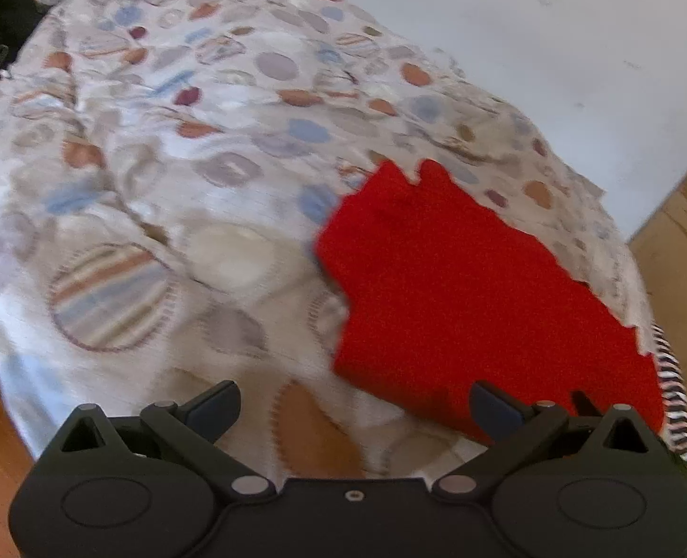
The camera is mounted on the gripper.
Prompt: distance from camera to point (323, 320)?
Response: ~22.3 centimetres

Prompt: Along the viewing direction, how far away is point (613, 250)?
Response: ~58.9 centimetres

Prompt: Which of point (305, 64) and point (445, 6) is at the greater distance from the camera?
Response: point (445, 6)

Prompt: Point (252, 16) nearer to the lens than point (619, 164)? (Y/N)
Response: Y

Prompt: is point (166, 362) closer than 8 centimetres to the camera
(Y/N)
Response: N

